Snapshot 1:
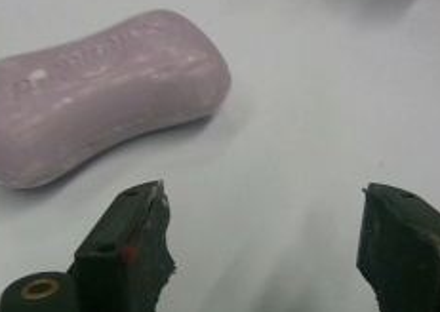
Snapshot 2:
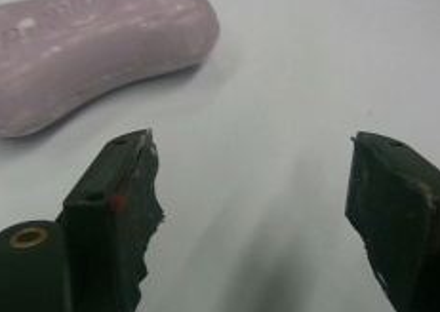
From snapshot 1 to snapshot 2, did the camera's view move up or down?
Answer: down
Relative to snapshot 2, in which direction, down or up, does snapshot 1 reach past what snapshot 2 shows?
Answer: up
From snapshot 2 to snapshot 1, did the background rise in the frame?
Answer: no
